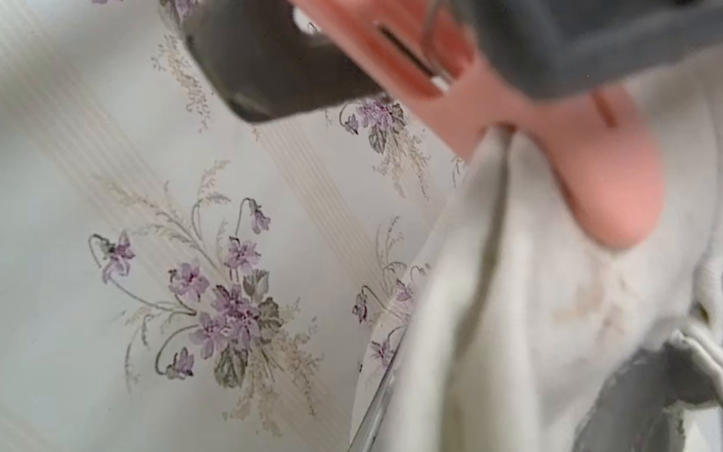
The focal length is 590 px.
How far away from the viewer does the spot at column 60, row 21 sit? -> 12.4 inches
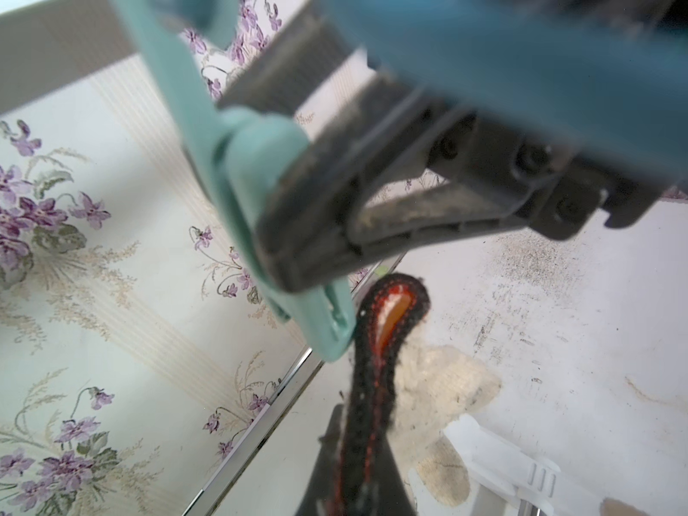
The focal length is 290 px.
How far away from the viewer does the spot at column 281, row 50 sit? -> 2.0 inches
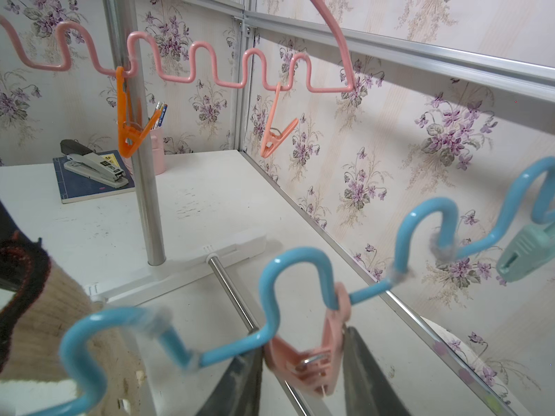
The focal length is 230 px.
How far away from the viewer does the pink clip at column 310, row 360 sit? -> 4.1 inches
